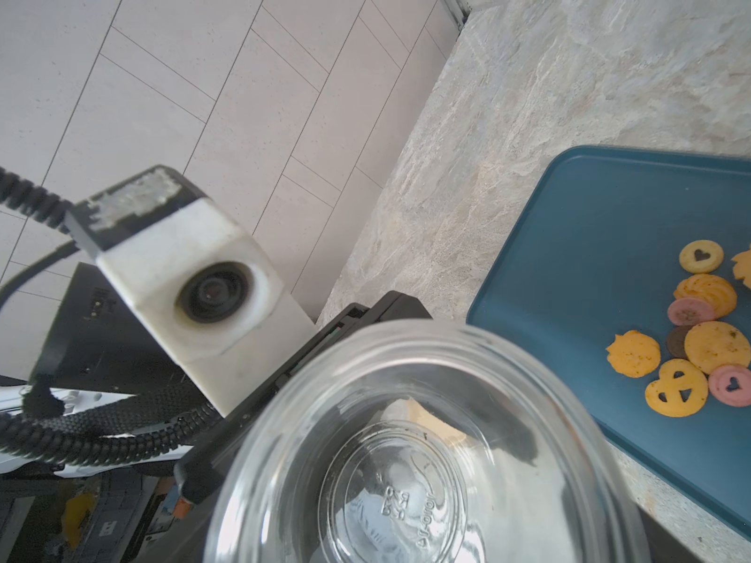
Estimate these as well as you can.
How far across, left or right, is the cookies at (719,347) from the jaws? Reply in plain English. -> Should be 25.4 centimetres to the right.
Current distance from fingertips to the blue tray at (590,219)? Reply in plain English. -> I estimate 37.4 centimetres.
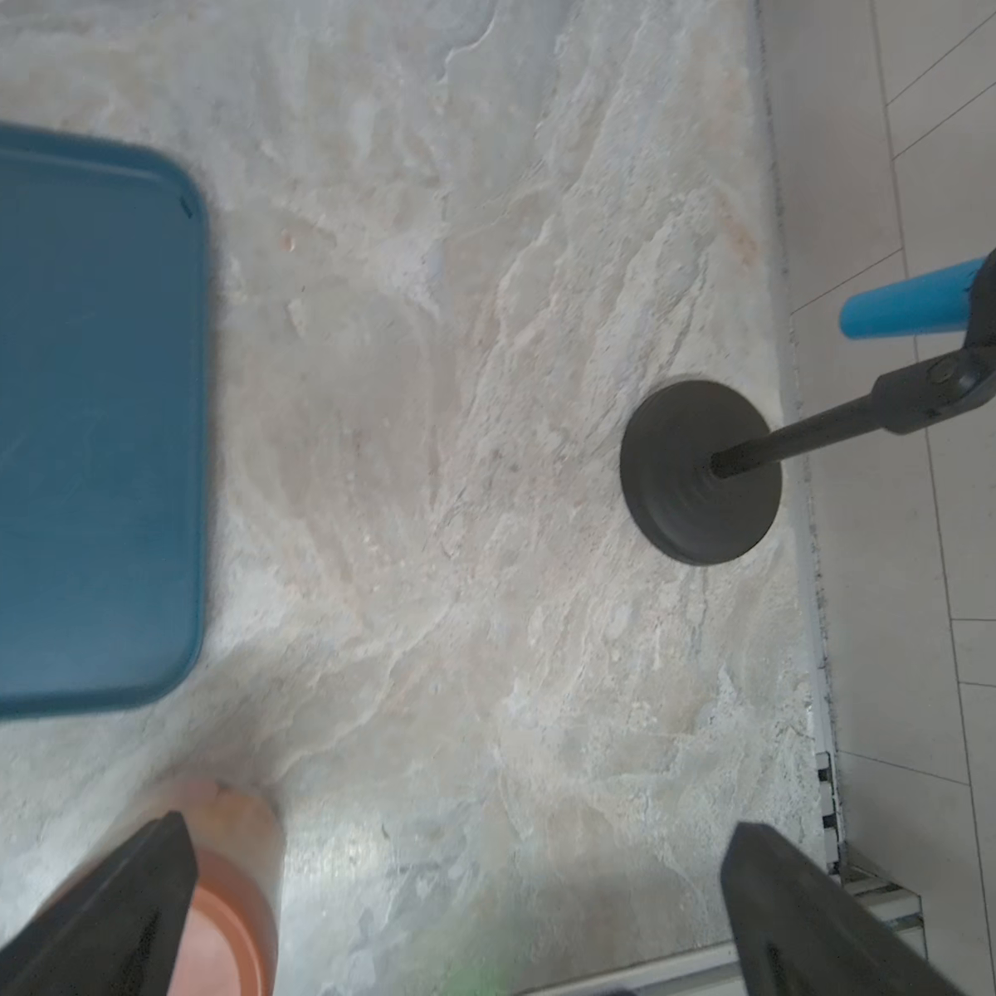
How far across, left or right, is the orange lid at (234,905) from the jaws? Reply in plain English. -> Should be 8.0 centimetres to the left.
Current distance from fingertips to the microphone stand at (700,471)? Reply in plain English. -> I estimate 31.9 centimetres.
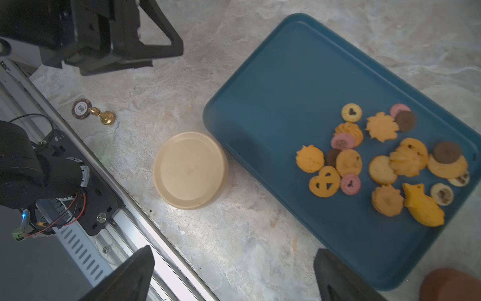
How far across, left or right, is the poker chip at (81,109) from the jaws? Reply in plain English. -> Should be 30.3 centimetres to the left.
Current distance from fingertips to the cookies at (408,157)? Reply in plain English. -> I estimate 30.0 centimetres.
